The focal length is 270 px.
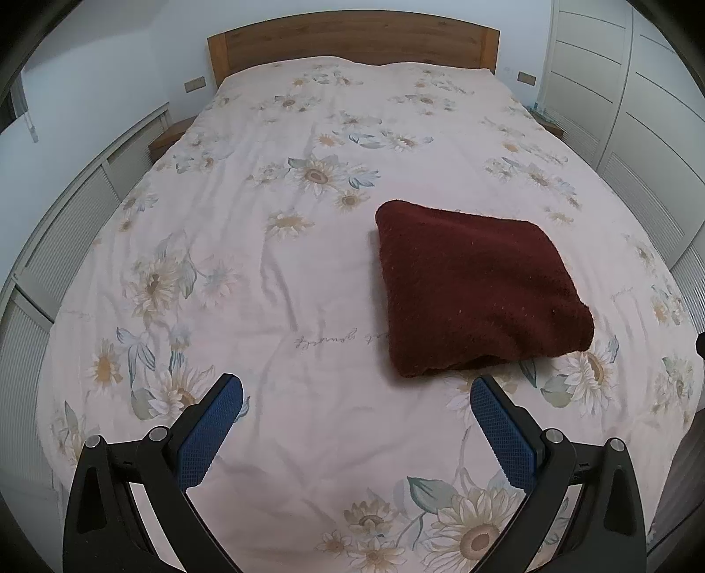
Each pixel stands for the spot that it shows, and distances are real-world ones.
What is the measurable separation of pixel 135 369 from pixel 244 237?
0.896ft

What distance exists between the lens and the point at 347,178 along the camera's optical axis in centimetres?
50.7

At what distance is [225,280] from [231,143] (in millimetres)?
563

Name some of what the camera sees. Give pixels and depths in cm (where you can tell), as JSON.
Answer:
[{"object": "wooden headboard", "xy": [352, 40]}, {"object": "flowered bedspread", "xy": [273, 273], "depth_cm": 37.2}, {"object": "dark red fuzzy garment", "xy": [476, 286], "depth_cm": 26.9}]

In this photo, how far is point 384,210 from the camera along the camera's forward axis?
0.357 m

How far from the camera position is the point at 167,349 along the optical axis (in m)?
0.303

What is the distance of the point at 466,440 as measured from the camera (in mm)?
246

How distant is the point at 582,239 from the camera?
1.348 ft

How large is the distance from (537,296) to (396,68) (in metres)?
1.432

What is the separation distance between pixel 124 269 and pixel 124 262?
0.026 metres

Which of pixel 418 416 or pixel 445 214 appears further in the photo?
pixel 445 214

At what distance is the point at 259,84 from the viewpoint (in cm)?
94.0

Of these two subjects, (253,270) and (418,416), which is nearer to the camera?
(418,416)

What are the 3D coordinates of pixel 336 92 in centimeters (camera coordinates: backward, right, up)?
(-85.5, -6.6, 80.8)

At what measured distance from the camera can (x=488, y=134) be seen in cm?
68.8

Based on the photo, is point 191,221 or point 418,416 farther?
point 191,221

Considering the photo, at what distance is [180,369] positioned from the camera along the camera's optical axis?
289 millimetres

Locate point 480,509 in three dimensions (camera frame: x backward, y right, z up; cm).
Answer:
(-19.9, 13.4, -22.6)
